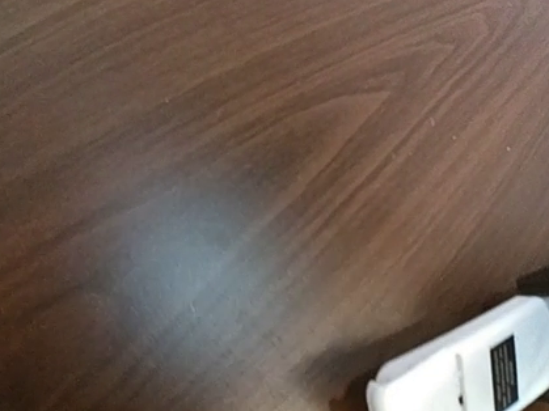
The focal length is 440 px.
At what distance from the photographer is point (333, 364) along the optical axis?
0.179m

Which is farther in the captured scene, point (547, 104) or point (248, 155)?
point (547, 104)

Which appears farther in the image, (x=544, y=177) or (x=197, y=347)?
(x=544, y=177)

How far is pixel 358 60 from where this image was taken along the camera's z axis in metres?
0.243

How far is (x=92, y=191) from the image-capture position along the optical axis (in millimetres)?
179

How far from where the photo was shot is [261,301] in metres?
0.181

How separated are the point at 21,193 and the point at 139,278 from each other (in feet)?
0.213

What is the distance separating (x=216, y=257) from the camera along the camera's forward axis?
0.183 m

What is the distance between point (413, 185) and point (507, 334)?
3.62 inches

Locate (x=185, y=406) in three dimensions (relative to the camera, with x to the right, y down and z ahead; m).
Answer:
(-0.036, 0.078, 0.159)

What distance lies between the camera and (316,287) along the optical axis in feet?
0.622

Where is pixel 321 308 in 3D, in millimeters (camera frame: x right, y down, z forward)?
(20, 45, 187)

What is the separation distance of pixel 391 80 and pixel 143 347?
0.194 metres

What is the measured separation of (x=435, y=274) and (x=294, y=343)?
0.082 meters

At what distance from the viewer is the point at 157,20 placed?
0.218 meters

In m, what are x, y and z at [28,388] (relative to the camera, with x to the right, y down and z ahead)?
(-0.098, 0.069, 0.145)

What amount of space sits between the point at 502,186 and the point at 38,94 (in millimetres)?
259

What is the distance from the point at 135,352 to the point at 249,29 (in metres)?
0.174

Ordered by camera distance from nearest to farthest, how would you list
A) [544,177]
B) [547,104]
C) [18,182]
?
[18,182], [544,177], [547,104]

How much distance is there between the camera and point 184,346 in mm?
167

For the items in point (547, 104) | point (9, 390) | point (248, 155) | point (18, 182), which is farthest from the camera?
point (547, 104)

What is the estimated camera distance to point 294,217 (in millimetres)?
199

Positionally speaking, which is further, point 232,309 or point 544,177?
point 544,177
